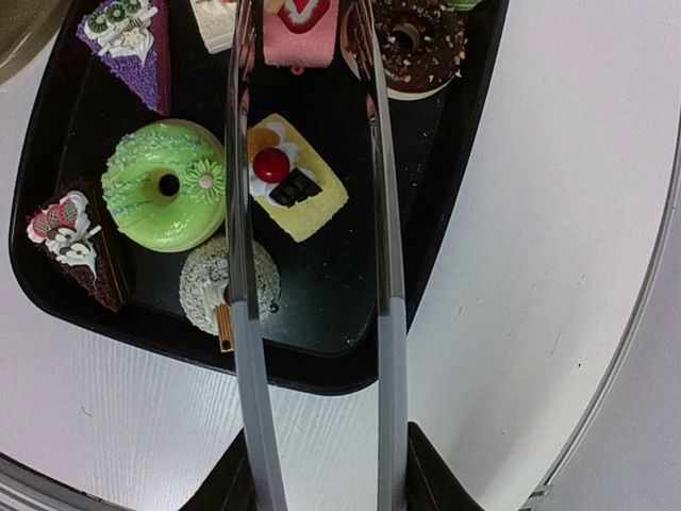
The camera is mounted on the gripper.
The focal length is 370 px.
How far sideways must you move the gripper to be aligned with the black tray at (x=351, y=319) in cm?
Answer: 1.3 to the right
